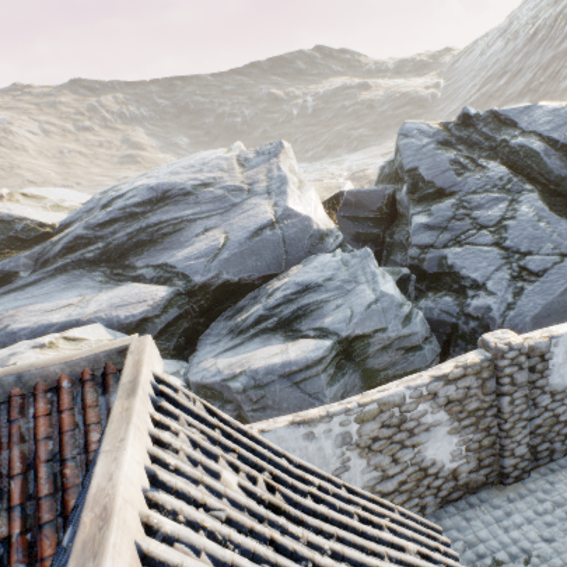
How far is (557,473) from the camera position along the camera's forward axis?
892 cm

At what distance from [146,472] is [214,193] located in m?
17.6

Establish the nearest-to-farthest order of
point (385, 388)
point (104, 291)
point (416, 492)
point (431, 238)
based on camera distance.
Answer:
point (385, 388)
point (416, 492)
point (431, 238)
point (104, 291)

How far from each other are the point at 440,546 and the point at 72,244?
19517mm

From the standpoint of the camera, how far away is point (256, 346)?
514 inches

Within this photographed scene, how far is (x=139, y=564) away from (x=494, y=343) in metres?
7.50

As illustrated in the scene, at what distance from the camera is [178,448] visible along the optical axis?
10.9ft

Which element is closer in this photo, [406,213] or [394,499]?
[394,499]

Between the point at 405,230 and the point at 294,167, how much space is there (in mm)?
6571

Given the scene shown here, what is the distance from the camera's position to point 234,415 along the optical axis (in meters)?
11.7

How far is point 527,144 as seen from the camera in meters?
14.6

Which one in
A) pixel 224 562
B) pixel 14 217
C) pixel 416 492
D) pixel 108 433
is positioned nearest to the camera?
pixel 224 562

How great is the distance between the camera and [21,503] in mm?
3796

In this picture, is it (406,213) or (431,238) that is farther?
(406,213)

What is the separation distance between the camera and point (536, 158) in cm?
1419

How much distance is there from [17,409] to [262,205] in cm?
1458

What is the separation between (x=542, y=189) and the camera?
13.9 metres

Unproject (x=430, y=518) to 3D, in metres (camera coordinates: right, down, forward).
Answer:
(2.96, 4.65, 8.75)

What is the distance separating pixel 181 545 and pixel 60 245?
2034cm

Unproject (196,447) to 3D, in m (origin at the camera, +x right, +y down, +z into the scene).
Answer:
(-0.62, 1.22, 3.52)

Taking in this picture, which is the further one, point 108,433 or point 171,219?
point 171,219

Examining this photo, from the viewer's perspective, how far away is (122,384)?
11.6ft

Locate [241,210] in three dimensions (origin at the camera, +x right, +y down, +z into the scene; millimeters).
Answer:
(-1553, -2973, 18262)
